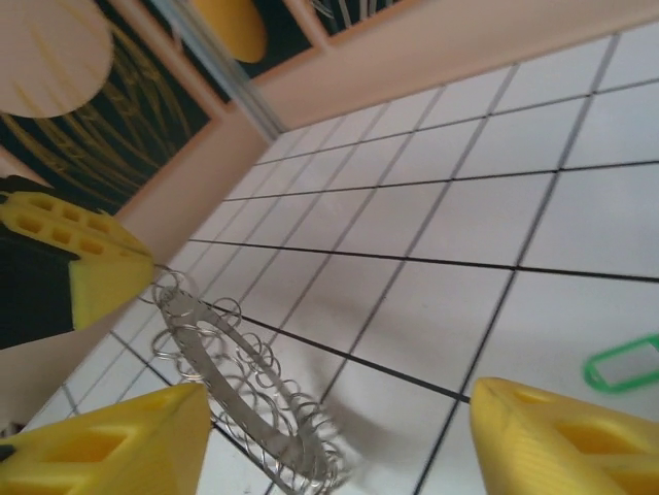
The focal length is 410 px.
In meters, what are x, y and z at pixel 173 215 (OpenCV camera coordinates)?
(-0.305, -0.072, 0.794)

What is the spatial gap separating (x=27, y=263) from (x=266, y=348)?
257 mm

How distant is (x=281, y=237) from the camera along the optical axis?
0.529 m

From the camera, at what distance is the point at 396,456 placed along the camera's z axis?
0.798 feet

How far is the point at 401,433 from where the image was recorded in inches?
9.90

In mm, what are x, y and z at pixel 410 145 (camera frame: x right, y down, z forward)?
(99, -128, 494)

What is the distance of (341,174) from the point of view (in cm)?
55.2

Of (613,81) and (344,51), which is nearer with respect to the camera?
(613,81)

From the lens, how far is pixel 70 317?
0.552 feet

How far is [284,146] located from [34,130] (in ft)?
1.362

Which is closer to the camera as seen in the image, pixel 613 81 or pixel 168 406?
pixel 168 406

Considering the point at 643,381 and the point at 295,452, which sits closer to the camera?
the point at 643,381

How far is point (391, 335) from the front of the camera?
0.309 metres

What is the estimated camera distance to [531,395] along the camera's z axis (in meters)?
0.079

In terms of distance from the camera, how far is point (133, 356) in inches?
21.67

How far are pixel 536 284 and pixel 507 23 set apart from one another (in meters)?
0.381

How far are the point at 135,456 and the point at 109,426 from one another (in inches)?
0.50
